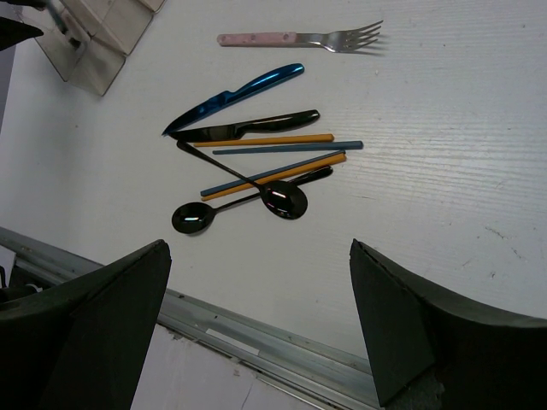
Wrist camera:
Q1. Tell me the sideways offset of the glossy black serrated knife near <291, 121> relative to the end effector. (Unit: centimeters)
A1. Right: 2.5 cm.

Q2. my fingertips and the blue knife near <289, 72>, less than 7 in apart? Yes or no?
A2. No.

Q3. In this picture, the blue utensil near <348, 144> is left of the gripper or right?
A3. Right.

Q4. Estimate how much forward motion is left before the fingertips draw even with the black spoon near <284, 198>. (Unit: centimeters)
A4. 16.2 cm.

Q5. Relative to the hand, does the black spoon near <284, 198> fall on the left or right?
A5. Right.

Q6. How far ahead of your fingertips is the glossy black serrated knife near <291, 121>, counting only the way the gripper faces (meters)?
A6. 0.233 m.

